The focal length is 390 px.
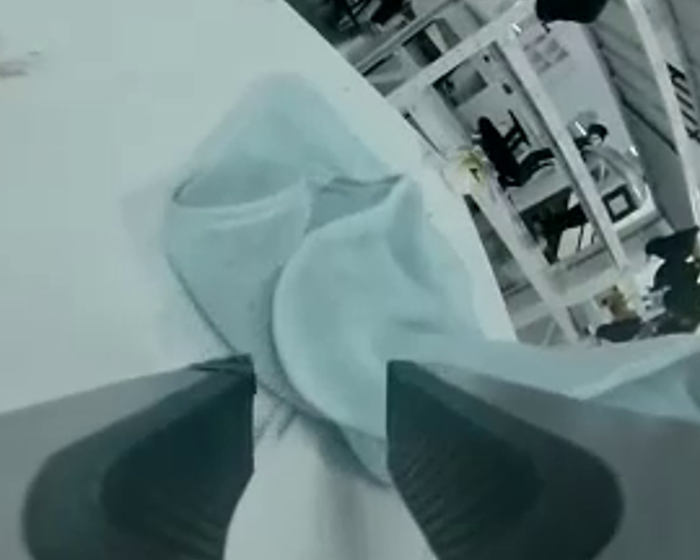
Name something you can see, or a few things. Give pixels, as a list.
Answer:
- towel (343, 289)

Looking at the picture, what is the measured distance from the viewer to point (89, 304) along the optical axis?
114mm

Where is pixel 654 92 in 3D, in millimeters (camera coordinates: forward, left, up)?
(1157, -1159, 626)

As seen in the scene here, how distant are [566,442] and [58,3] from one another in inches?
9.65

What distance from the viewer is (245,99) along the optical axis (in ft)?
0.77

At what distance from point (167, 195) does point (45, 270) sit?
65 mm

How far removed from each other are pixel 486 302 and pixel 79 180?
45.9cm

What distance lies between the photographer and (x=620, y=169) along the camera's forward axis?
5.162 feet

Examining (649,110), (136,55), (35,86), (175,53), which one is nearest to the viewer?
(35,86)

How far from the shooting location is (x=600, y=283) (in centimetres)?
250.3

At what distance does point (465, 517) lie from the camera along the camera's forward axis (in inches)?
3.15

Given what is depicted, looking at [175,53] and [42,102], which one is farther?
[175,53]

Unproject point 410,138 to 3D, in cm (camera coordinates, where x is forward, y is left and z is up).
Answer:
(54.6, -9.2, 20.4)

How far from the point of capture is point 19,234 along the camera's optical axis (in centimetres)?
9.9

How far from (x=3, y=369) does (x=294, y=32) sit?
0.40 m

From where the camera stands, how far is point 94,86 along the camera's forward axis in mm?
138

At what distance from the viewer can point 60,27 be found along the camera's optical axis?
0.419ft

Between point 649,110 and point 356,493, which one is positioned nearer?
point 356,493
